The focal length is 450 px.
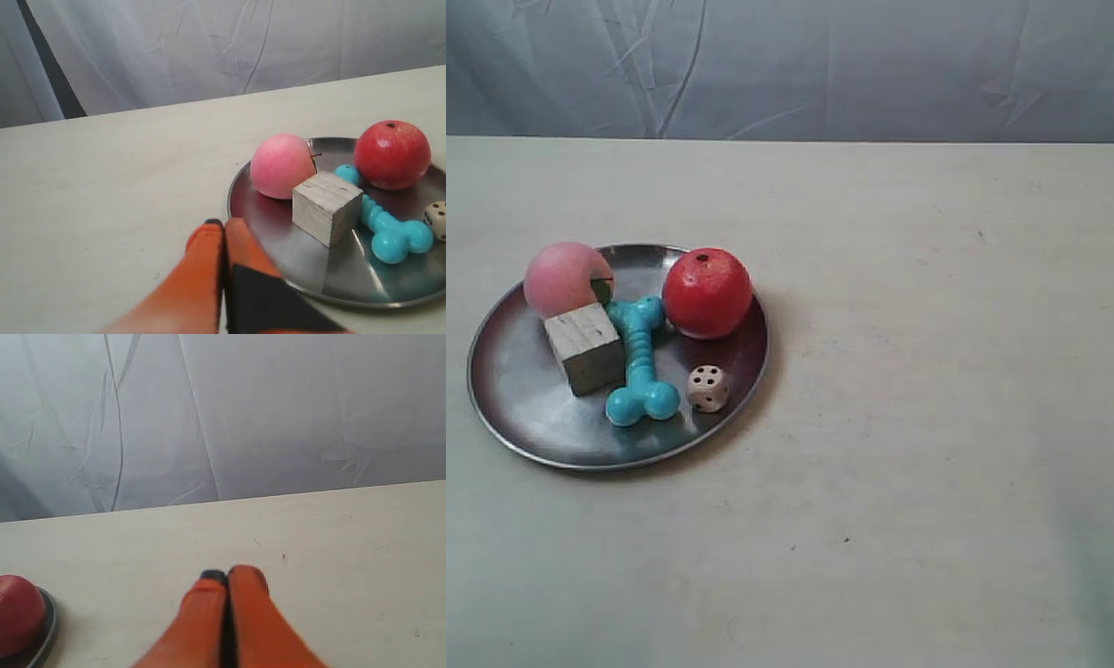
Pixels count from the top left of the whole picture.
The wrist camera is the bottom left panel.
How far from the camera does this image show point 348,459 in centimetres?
78.7

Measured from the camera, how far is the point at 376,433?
0.754 m

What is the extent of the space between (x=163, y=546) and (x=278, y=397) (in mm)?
323

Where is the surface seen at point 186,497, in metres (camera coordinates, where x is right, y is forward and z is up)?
(-0.074, 0.904, 0.007)

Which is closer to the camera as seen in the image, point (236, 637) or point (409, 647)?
point (236, 637)

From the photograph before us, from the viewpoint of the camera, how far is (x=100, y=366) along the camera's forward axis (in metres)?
0.809

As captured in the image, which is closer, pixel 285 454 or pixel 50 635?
pixel 50 635

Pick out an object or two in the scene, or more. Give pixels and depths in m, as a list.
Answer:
- plate (47, 624): 0.508 m

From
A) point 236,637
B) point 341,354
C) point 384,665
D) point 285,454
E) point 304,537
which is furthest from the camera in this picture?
point 285,454

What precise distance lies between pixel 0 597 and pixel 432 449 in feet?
2.158

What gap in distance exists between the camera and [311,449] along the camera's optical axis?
31.22 inches

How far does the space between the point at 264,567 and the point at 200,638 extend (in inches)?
18.06

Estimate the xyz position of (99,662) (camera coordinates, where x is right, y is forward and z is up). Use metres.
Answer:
(-0.117, 0.444, -0.154)

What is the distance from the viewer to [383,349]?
0.685m

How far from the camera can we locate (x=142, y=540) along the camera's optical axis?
2.178ft

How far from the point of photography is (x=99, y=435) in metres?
0.882

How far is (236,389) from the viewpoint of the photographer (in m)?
0.771

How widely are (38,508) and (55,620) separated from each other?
1.826ft
